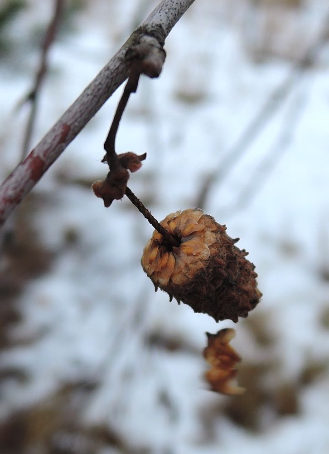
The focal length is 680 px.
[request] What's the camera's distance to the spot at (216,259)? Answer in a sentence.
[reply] From the viewpoint of this photo, the spot at (216,259) is 10.5 cm away.
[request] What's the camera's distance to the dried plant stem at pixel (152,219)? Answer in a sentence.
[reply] From the viewpoint of this photo, the dried plant stem at pixel (152,219) is 9.6 cm away.
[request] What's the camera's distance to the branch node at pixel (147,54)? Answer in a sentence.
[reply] From the viewpoint of this photo, the branch node at pixel (147,54) is 8.0 cm away.
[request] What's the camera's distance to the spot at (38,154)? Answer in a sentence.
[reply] From the viewpoint of this photo, the spot at (38,154) is 8.4 cm away.
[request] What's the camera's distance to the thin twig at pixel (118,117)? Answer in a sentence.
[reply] From the viewpoint of this photo, the thin twig at pixel (118,117) is 8.2 cm away.
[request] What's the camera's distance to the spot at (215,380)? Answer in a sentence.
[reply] From the viewpoint of this photo, the spot at (215,380) is 12.9 cm away.
